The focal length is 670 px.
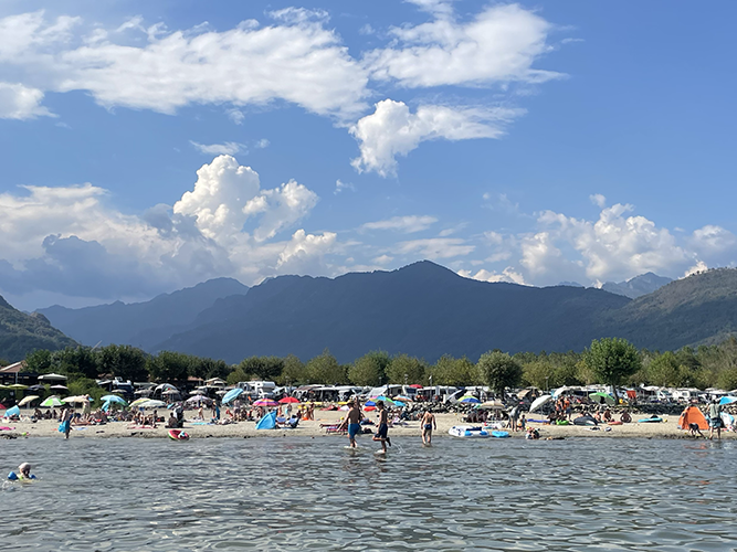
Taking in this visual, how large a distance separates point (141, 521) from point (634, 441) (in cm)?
2949

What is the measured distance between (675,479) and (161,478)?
16207mm

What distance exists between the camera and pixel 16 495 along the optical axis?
18225mm

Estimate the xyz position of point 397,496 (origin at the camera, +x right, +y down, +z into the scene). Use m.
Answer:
(0.75, 5.78, 17.57)

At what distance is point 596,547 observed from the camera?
11.9 meters

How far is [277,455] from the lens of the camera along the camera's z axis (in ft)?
92.5

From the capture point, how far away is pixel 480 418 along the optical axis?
47.0m

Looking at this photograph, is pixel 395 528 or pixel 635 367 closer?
pixel 395 528

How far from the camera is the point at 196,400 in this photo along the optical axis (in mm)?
63411

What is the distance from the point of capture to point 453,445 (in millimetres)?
32767

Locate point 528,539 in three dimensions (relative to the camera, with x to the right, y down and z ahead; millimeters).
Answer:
(2984, 4913, 12498)

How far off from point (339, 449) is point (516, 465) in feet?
28.1

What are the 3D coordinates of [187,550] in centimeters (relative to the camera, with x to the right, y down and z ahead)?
(-315, 478, 1169)

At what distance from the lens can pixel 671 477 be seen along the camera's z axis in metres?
21.6

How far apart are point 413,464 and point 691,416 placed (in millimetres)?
22531

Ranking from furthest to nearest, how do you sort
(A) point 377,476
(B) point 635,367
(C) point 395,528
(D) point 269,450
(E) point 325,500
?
(B) point 635,367, (D) point 269,450, (A) point 377,476, (E) point 325,500, (C) point 395,528

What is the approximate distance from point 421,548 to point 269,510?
197 inches

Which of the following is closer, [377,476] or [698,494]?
[698,494]

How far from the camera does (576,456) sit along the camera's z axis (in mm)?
28256

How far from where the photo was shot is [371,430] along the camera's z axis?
38.6m

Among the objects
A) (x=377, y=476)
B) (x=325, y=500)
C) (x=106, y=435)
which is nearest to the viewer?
(x=325, y=500)

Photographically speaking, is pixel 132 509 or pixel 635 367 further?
pixel 635 367

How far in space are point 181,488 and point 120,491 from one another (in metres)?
1.63
